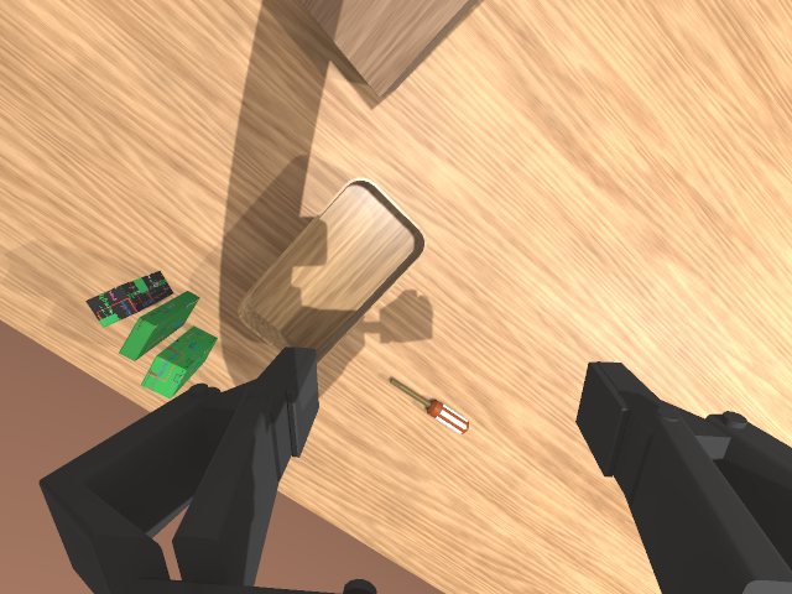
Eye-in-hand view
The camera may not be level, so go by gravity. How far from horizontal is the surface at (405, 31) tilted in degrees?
30 deg
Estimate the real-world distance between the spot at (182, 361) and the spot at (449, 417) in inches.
9.3 inches
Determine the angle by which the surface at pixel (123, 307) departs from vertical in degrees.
90 deg
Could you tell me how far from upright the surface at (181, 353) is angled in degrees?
0 deg
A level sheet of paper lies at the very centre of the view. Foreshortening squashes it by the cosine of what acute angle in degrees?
15 deg
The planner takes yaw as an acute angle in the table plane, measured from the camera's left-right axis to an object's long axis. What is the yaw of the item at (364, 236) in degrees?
46 deg
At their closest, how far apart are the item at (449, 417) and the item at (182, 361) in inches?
6.3 inches
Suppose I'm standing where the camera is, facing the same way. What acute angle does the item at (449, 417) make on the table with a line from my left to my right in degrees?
37 deg
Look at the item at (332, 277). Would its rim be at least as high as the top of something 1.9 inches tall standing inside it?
nope
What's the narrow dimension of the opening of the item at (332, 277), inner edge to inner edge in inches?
3.1 inches
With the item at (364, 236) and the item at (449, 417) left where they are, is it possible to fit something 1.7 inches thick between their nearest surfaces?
yep
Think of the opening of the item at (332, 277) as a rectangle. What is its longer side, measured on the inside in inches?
5.9 inches
